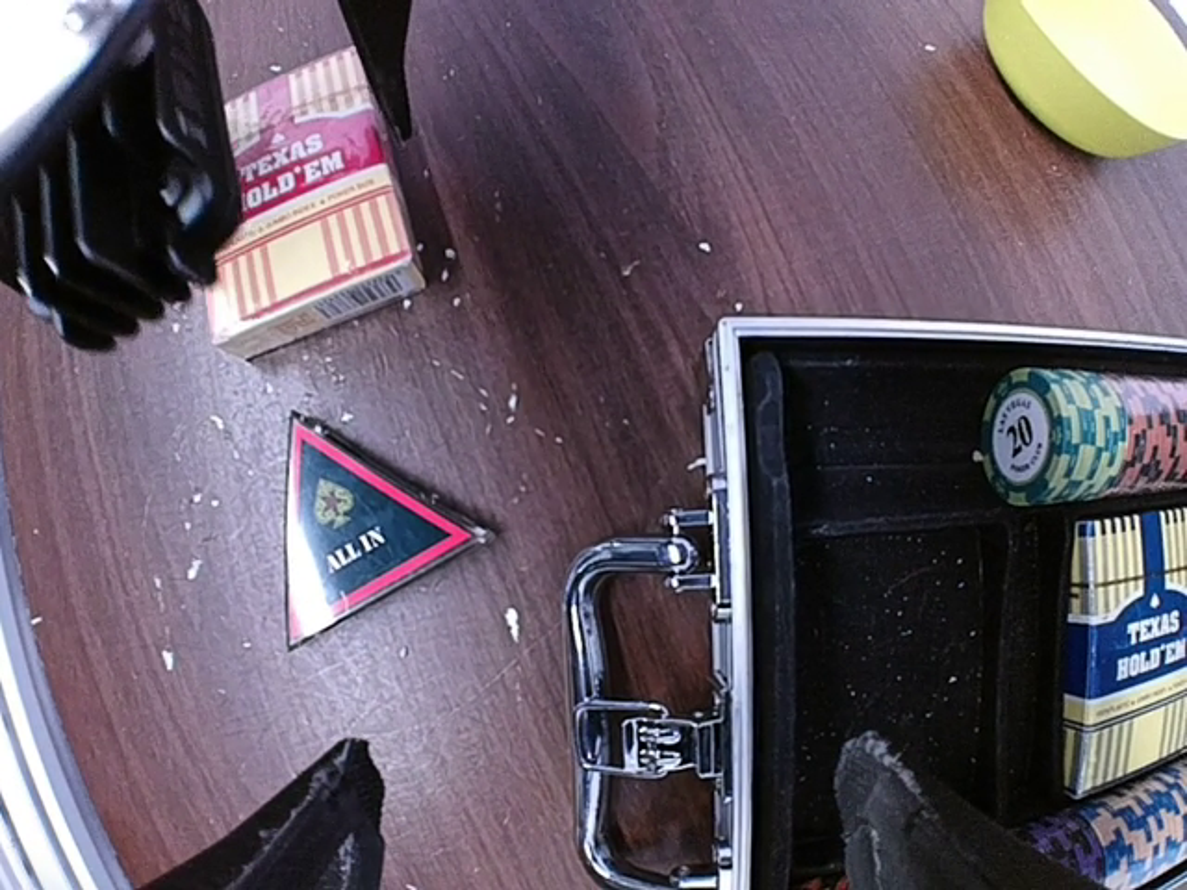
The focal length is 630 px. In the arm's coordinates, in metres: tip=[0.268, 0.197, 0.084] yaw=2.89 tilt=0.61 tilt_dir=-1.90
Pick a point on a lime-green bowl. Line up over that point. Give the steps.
Lime-green bowl: at (1095, 65)
Spot straight below the gripper: (600, 701)
Offset right in the picture ≈ 0.179 m
Offset up in the picture ≈ 0.193 m
Picture right, in the arm's axes = (cos(yaw), sin(yaw)) = (cos(2.89), sin(2.89)) = (-0.969, 0.249)
Picture up, in the arm's axes = (-sin(yaw), cos(yaw)) = (-0.249, -0.969)
Move = offset right × picture right + offset up × picture up = 0.179 × (-0.969, 0.249) + 0.193 × (-0.249, -0.969) = (-0.222, -0.142) m
Target = tip + move = (0.268, 0.197) + (-0.222, -0.142) = (0.046, 0.055) m
Distance to move = √((-0.222)² + (-0.142)²) = 0.264 m
Lined up before the move (within 0.02 m)? 0.264 ≥ 0.02, so no
